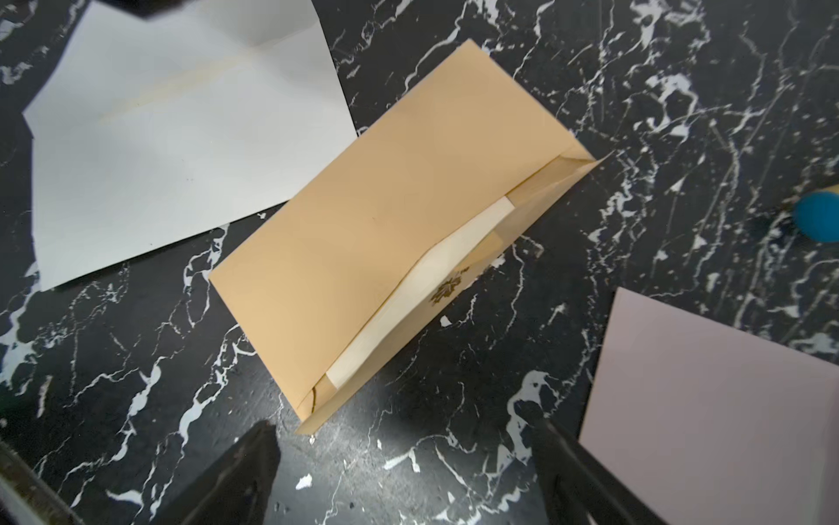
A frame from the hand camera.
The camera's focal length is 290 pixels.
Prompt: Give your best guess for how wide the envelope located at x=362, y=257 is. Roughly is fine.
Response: I'd put it at 109 mm.

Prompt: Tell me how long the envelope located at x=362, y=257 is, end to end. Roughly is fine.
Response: I'd guess 220 mm.

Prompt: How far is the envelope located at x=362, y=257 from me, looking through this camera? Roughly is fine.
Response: Looks like 175 mm.

